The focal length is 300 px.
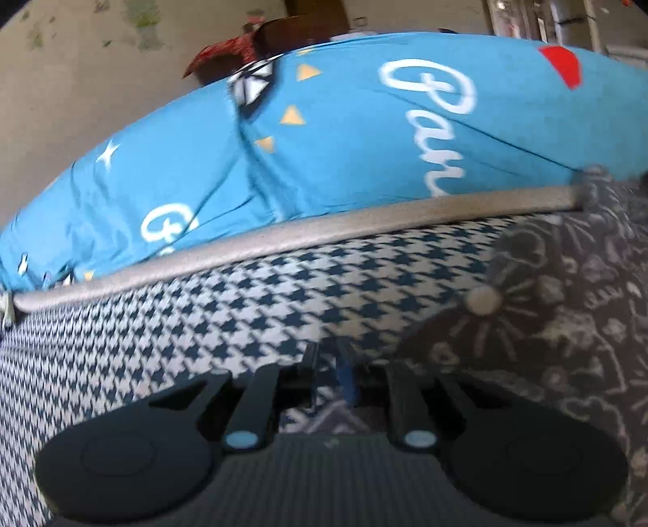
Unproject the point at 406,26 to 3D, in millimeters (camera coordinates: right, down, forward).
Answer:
(907, -3034, 2590)

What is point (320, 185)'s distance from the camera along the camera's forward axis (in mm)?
257

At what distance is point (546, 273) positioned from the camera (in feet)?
0.422

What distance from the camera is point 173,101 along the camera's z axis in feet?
0.833

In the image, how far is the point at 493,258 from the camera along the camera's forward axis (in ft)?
0.496

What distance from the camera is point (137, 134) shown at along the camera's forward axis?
0.840 ft

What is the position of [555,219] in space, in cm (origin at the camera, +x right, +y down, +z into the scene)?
(13.7, -3.7, 14.3)

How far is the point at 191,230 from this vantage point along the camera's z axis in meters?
0.287

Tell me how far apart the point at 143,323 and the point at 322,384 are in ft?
0.595

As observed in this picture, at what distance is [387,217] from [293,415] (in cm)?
17.4

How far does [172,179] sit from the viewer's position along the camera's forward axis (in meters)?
0.268

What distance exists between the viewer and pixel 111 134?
3.056 ft

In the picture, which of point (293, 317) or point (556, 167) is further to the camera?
point (556, 167)

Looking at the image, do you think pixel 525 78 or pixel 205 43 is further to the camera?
pixel 205 43

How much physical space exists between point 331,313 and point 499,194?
0.188 metres

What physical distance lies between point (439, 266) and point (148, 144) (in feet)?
1.011

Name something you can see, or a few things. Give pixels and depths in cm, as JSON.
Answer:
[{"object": "blue printed bedding roll", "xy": [365, 142], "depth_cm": 24.0}, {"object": "jacket", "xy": [547, 324], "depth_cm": 11.8}]

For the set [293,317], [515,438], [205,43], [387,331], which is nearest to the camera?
[515,438]
